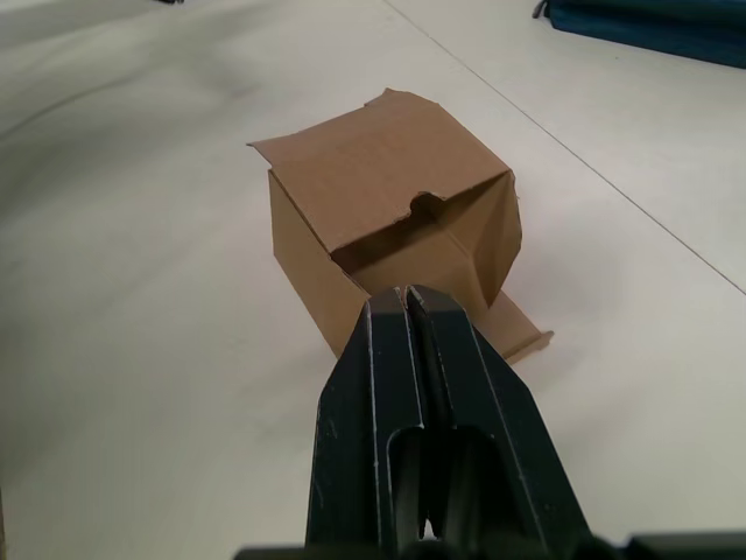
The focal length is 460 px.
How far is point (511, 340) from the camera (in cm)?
23.6
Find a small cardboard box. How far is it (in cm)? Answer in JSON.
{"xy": [387, 195], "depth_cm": 20.8}
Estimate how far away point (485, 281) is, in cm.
24.4
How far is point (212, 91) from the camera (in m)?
0.35
